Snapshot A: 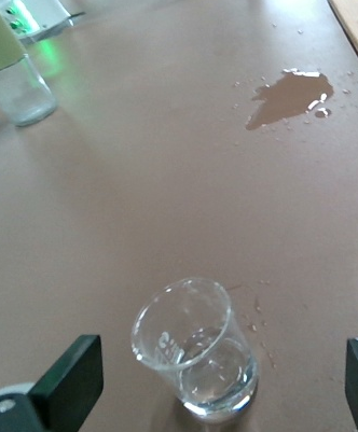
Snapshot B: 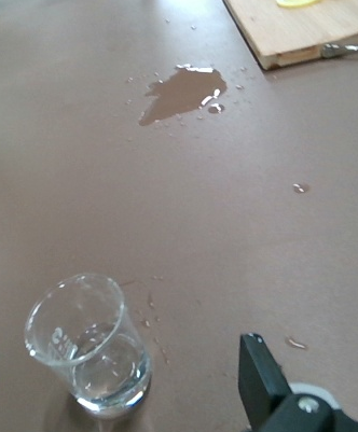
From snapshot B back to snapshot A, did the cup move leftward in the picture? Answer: No.
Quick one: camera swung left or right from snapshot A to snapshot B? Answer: Right.
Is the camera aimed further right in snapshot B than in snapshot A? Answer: Yes.
